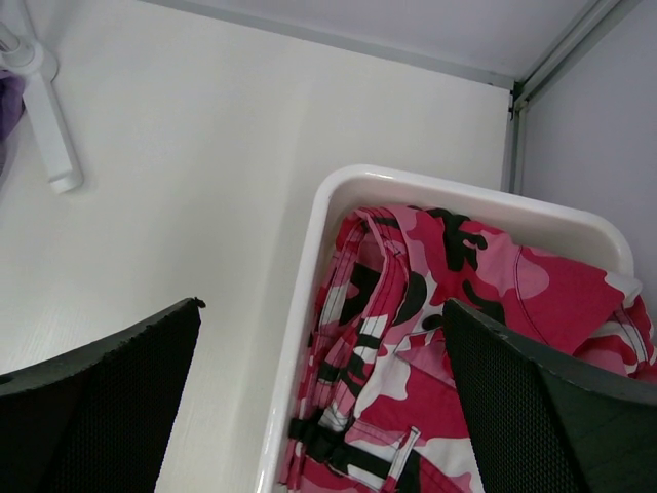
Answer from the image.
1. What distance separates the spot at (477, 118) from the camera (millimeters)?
558 millimeters
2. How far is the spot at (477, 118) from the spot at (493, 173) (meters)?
0.08 meters
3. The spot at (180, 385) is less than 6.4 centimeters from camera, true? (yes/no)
No
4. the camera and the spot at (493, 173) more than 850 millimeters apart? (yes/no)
No
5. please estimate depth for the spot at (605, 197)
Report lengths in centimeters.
41 centimeters
